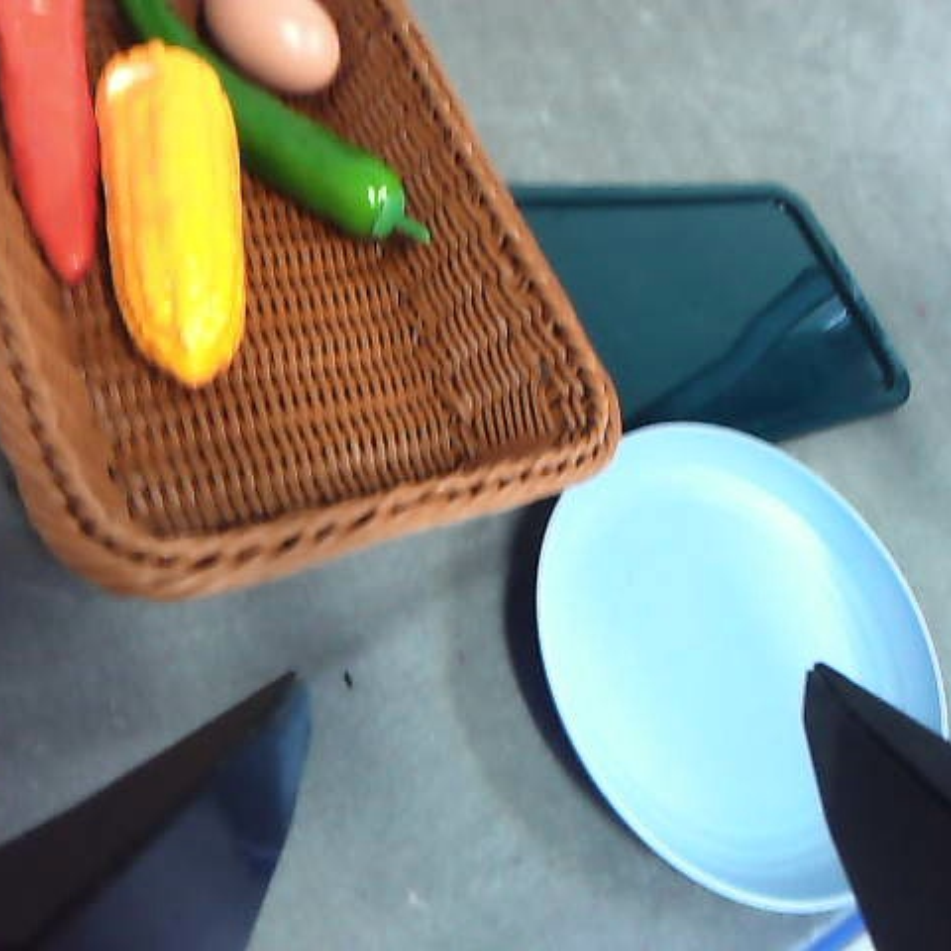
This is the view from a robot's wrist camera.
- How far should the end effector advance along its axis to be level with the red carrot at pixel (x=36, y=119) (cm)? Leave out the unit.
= 22.4
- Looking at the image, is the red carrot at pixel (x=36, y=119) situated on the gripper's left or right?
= left
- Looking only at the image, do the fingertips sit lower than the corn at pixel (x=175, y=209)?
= yes
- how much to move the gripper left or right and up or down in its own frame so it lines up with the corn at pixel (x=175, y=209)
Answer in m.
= 0.128 left / 0.049 up
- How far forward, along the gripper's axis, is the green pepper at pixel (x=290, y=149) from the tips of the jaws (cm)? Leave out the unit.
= 28.1
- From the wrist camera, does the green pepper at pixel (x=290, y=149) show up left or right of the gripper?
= left
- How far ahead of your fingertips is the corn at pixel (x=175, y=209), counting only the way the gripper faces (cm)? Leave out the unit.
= 20.6
